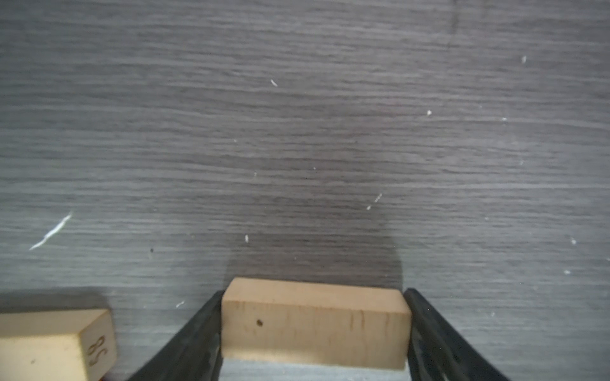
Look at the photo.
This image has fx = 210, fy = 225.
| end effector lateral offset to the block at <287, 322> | 0.009 m to the left. |
